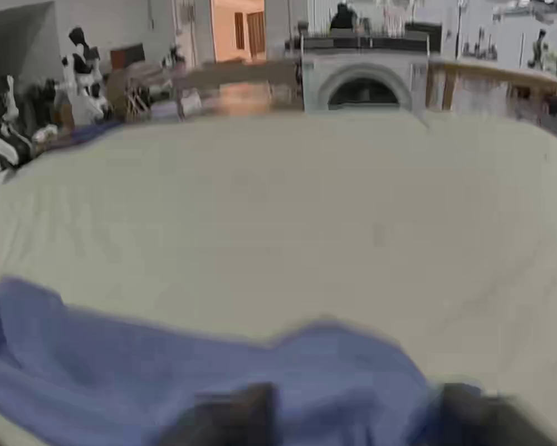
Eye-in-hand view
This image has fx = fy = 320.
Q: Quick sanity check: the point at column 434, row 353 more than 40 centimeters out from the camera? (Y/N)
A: N
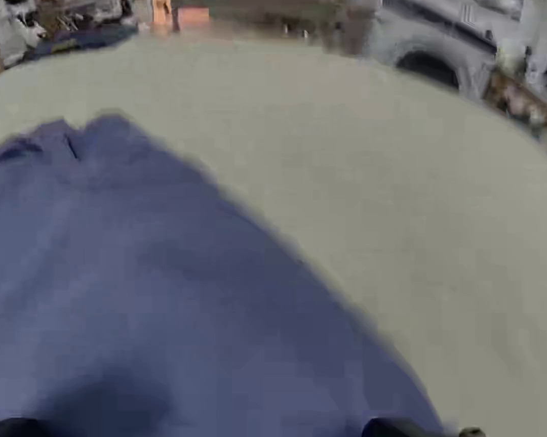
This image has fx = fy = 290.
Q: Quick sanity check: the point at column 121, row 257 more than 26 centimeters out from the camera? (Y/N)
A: N
